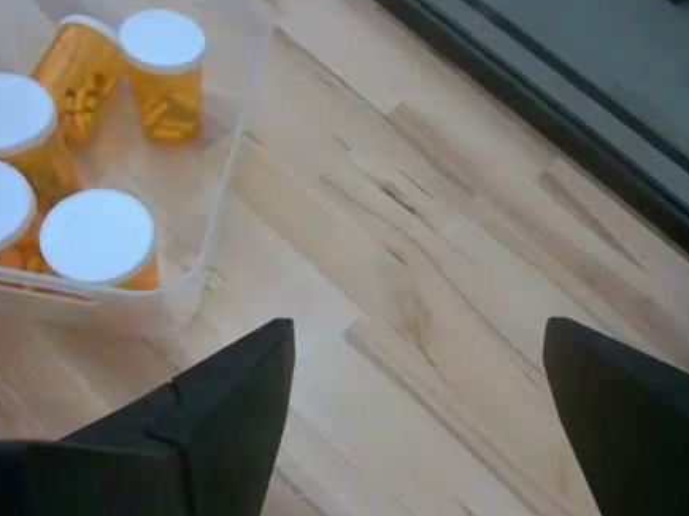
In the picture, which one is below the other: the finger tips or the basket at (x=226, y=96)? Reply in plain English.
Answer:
In the picture, the finger tips are below the basket at (x=226, y=96).
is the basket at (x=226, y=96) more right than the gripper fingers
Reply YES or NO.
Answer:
NO.
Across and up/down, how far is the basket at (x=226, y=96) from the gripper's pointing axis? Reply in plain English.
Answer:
To center the basket at (x=226, y=96) on the tool axis, the gripper moves 11.3 cm to the left and 2.9 cm up.
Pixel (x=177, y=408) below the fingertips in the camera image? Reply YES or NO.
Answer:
YES.
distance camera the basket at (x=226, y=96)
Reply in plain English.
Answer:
The basket at (x=226, y=96) is at a depth of 36.1 cm.
